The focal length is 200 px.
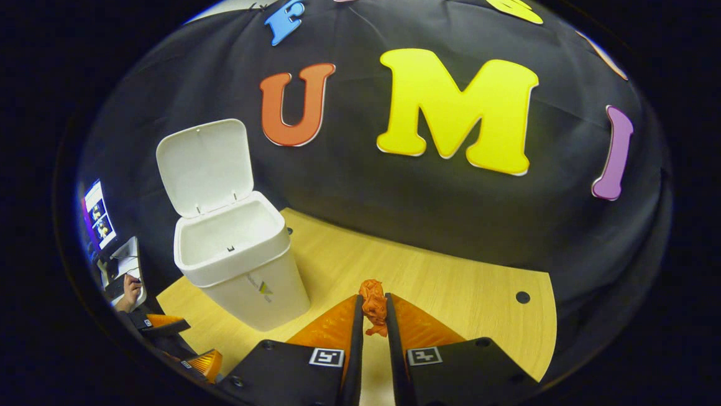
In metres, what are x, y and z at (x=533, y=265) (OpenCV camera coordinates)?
(0.539, 0.223, 0.410)

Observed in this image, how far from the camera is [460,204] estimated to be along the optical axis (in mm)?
436

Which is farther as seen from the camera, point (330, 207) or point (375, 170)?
point (330, 207)

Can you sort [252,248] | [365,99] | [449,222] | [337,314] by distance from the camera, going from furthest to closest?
[449,222], [365,99], [252,248], [337,314]

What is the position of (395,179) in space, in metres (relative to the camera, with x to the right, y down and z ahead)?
(0.088, -0.066, 0.488)

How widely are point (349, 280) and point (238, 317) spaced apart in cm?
31.4

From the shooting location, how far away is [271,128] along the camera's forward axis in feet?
1.977

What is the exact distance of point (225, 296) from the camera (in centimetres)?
22.3

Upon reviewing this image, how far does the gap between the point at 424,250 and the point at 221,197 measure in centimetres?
59.2

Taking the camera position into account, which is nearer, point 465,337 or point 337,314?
point 337,314

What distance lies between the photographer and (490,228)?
0.427 meters

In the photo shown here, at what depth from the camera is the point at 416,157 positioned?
43.5 cm

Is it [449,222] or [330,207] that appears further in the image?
[330,207]

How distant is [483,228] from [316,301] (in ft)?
1.576

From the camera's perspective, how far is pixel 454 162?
396 millimetres

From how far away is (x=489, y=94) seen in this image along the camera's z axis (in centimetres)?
28.8

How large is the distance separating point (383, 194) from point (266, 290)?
1.270 ft

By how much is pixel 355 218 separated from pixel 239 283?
0.436 m

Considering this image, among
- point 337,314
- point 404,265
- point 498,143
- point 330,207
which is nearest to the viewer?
point 337,314

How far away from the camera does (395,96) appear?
391mm

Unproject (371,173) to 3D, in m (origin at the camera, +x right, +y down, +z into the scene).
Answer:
(0.028, -0.087, 0.512)

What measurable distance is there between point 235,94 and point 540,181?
1116 millimetres

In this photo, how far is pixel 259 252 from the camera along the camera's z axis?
0.251 metres
